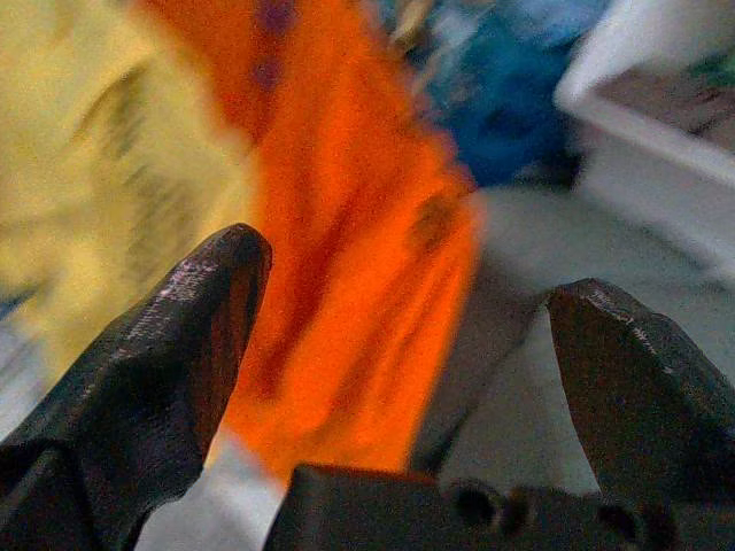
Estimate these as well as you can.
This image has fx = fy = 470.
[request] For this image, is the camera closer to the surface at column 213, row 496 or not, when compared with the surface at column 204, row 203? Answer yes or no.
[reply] no
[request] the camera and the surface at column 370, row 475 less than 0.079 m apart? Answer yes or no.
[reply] yes
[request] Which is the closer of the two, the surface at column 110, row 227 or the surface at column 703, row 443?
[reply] surface at column 703, row 443
